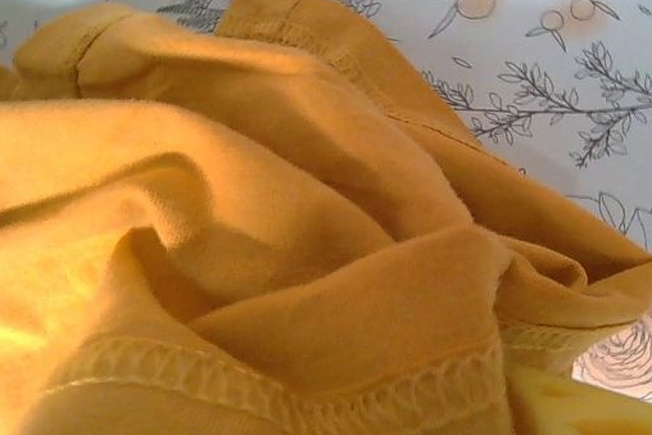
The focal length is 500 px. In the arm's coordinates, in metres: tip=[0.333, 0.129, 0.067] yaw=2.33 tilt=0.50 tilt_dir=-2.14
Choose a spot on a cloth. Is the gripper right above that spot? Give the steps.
Cloth: at (270, 280)
Going straight down, the gripper lands at: (404, 390)
Error right in the image: about -0.021 m
Error up in the image: about 0.021 m
Image right, in the arm's axes = (cos(yaw), sin(yaw)) = (cos(2.33), sin(2.33)) = (-0.688, 0.725)
Image up, in the arm's axes = (-sin(yaw), cos(yaw)) = (-0.725, -0.688)
Move = error right * image right + error up * image up = -0.021 * (-0.688, 0.725) + 0.021 * (-0.725, -0.688) = (-0.001, -0.030) m
Target = tip + move = (0.333, 0.129) + (-0.001, -0.030) = (0.332, 0.099) m
Distance to move = sqrt((-0.001)^2 + (-0.030)^2) = 0.030 m
Lined up (within 0.02 m)? 0.030 >= 0.02, so no
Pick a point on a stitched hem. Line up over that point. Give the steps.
Stitched hem: at (454, 389)
Going straight down, the gripper lands at: (404, 390)
Error right in the image: about 0.010 m
Error up in the image: about 0.008 m
Image right, in the arm's axes = (cos(yaw), sin(yaw)) = (cos(2.33), sin(2.33)) = (-0.688, 0.725)
Image up, in the arm's axes = (-sin(yaw), cos(yaw)) = (-0.725, -0.688)
Move = error right * image right + error up * image up = 0.010 * (-0.688, 0.725) + 0.008 * (-0.725, -0.688) = (-0.013, 0.002) m
Target = tip + move = (0.333, 0.129) + (-0.013, 0.002) = (0.320, 0.131) m
Distance to move = sqrt((-0.013)^2 + 0.002^2) = 0.013 m
Lined up before moving (within 0.02 m)? 0.013 < 0.02, so yes
